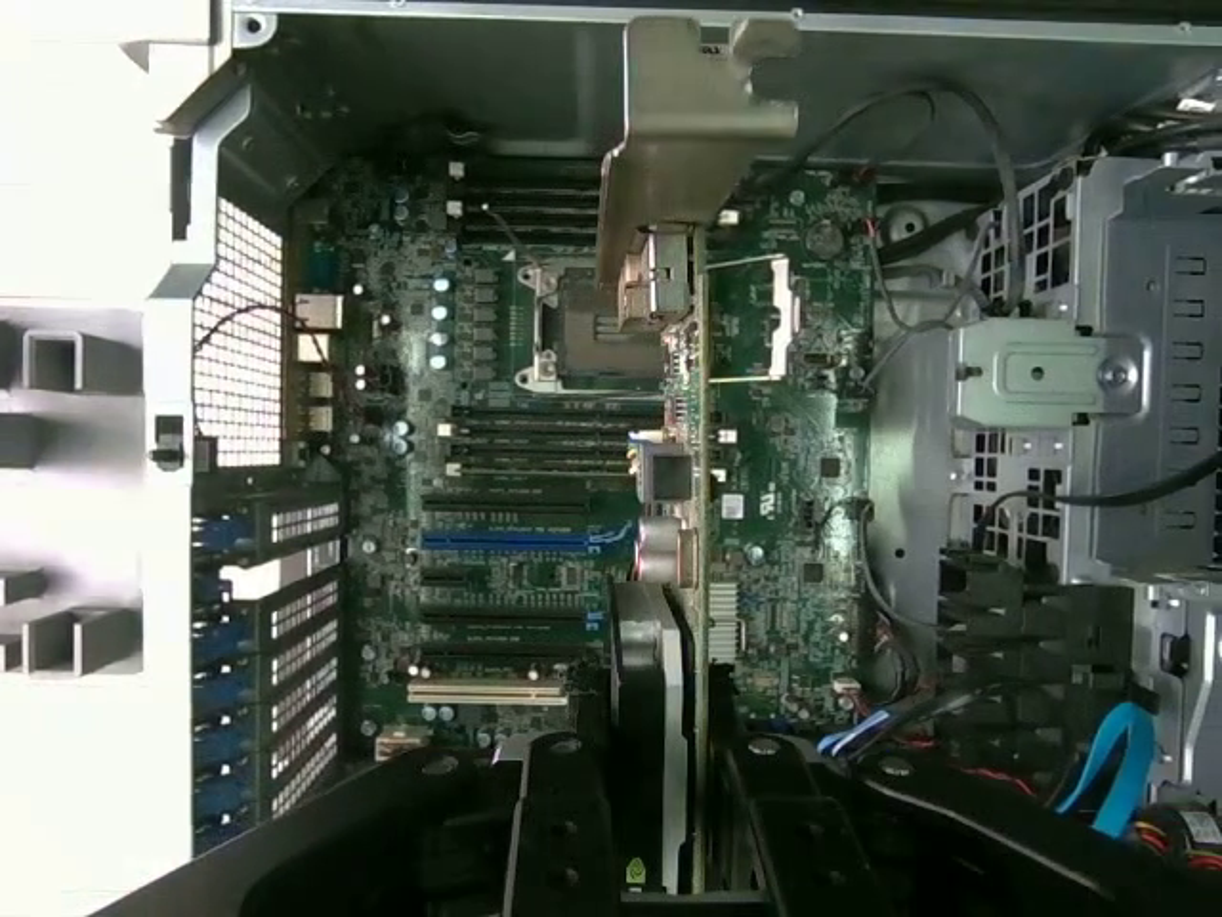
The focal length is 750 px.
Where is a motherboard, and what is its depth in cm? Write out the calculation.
Location: (485, 405)
Edges: (325, 459), (862, 459)
Apparent size = 862 - 325 = 537 px
Real size ≈ 29.4 cm
Distance from the camera = focal length · real size / apparent size = 750 · 29.4 / 537 = 41.1 cm
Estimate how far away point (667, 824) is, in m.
0.122
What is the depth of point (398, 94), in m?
0.333
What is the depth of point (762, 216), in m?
0.409
